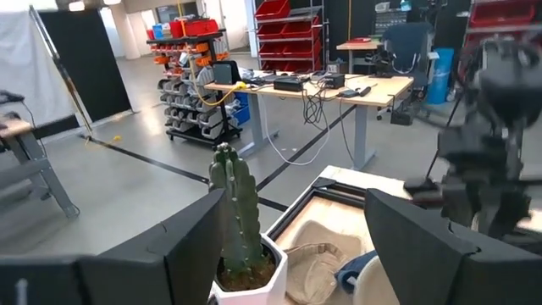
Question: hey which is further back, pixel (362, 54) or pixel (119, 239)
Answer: pixel (362, 54)

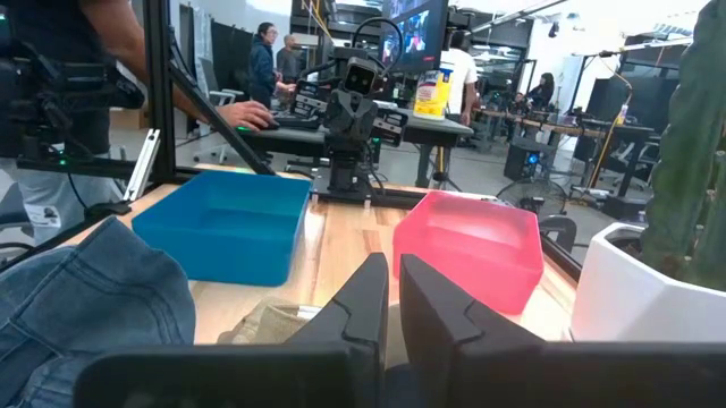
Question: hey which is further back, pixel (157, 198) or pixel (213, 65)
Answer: pixel (213, 65)

